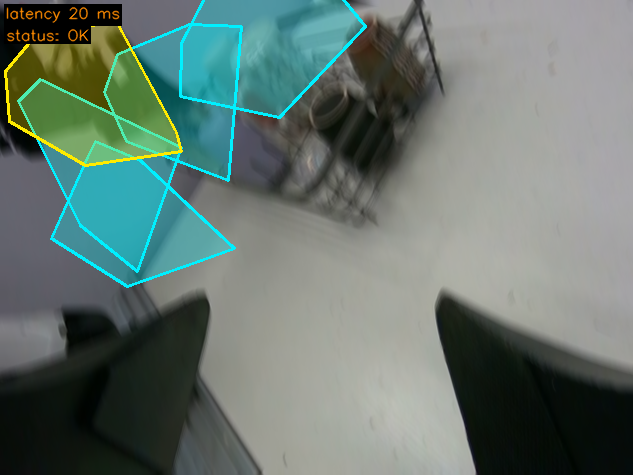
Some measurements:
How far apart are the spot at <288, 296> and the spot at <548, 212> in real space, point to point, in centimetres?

29.0

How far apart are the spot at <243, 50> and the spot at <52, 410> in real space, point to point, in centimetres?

53.8

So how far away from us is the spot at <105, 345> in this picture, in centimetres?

9.3

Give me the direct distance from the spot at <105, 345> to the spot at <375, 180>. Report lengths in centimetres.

39.2

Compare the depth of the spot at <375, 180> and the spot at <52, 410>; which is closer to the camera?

spot at <52, 410>

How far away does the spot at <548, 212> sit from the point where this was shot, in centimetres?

31.4

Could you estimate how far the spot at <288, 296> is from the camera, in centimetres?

47.3

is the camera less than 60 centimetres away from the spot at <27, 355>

Yes.

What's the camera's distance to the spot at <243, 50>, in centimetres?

51.5

